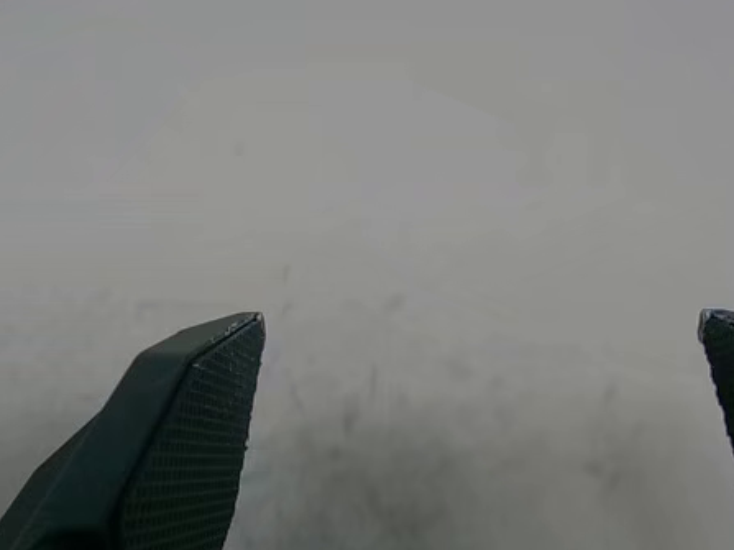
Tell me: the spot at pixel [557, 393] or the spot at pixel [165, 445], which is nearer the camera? The spot at pixel [165, 445]
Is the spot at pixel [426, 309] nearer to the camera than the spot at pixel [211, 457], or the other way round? The spot at pixel [211, 457]
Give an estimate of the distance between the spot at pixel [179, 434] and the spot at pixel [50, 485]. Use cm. Roughly 1.3 cm
